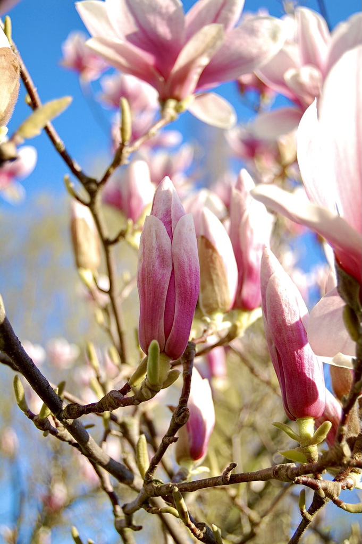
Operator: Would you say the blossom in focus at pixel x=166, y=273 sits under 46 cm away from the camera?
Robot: Yes.
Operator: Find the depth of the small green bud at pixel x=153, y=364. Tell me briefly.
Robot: It's 30.3 cm away.
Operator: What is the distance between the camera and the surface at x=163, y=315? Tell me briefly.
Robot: Close to 31.9 cm.
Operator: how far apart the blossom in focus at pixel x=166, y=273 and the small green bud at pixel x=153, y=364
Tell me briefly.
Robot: Estimated: 3.8 cm.
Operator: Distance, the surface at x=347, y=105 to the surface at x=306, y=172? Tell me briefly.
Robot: My estimate is 3.0 cm.
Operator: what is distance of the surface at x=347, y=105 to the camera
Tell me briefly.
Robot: Maybe 26.6 cm.
